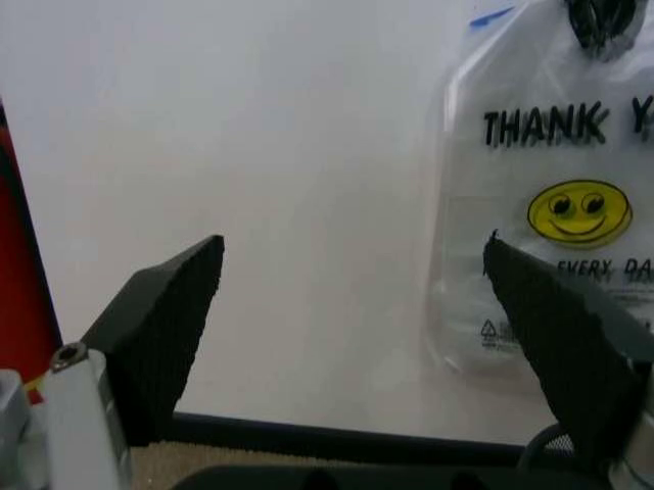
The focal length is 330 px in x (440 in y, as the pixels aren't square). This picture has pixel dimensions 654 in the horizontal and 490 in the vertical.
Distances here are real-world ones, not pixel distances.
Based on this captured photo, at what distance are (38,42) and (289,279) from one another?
426 millimetres

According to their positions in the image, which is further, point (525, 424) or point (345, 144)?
point (525, 424)

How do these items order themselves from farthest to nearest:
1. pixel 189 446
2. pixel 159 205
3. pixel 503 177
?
pixel 189 446 > pixel 159 205 > pixel 503 177

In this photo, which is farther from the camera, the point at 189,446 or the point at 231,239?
the point at 189,446

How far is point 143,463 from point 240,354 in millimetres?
241

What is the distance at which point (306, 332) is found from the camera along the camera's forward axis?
0.539 m

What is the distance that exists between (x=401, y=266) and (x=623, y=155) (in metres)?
0.283

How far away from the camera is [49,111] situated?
47.6 cm

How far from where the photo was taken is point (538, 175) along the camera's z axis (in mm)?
415

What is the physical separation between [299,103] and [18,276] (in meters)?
0.531

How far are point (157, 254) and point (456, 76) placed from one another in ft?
1.550

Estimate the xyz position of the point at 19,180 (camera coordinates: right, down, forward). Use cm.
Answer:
(-48.4, -7.9, 51.6)

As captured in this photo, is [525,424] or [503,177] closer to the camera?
[503,177]

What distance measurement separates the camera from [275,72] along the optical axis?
0.438m

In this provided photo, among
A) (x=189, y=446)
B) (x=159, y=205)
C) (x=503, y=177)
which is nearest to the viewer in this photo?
(x=503, y=177)

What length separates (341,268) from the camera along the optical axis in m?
0.504

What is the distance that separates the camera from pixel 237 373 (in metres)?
0.573

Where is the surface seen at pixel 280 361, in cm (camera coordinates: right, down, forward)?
(-7.7, 14.6, 55.9)

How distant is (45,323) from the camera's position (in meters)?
0.591

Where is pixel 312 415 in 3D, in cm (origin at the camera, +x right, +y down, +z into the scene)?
(-2.5, 22.4, 58.4)

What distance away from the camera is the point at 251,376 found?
57.2cm

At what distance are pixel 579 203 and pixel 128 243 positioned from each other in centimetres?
64.3

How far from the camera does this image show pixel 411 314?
51.5 centimetres
